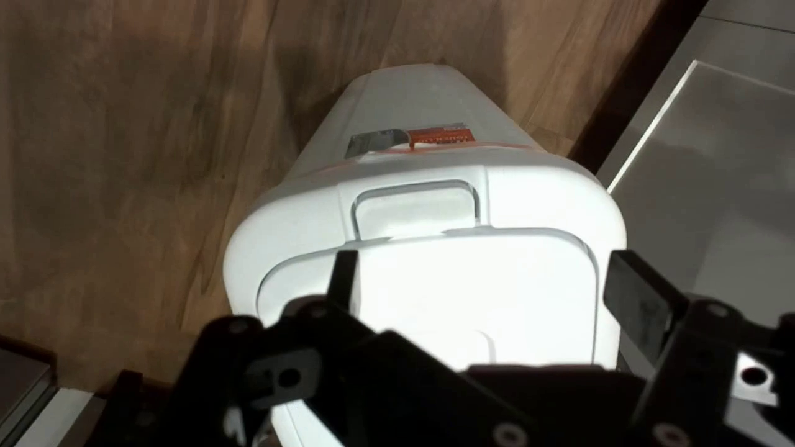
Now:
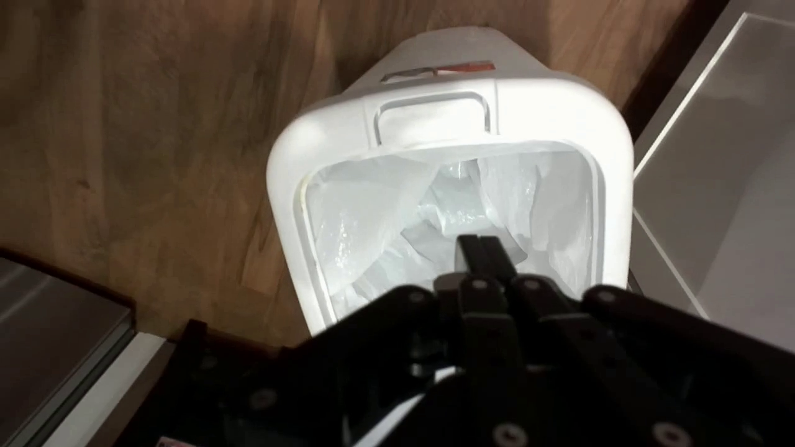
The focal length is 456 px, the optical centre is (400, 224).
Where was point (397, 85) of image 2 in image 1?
[374, 167]
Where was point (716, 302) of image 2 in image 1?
hidden
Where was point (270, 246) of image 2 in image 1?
[214, 288]
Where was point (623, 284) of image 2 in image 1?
[613, 365]
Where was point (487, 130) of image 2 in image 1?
[477, 221]
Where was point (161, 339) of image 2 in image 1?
[88, 394]
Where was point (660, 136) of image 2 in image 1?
[617, 177]
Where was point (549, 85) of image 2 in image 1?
[544, 174]
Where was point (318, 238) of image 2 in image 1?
hidden
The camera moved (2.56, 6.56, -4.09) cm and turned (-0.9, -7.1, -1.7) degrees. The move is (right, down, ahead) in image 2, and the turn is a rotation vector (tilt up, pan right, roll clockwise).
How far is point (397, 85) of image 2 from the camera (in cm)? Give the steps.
Match in image 1: (374, 167)
Lens distortion: small
Corrected for the turn = (374, 167) rotated by (0.9, 7.1, 1.7) degrees = (432, 160)
Disparity in y = 160 - 85 = 75 px
Pixels from centre = 160 - 224 = -64 px
Depth = (focal length * move down - pixels from centre * move ahead) / disparity = (456 * 6.56 - (-64) * (-4.09)) / 75 = (2991.36 - 261.76) / 75 = 2729.6 / 75 = 36.4 cm
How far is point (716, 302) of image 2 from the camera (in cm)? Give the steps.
Match in image 1: hidden, so can't triangulate
Depth ~ 52.1 cm
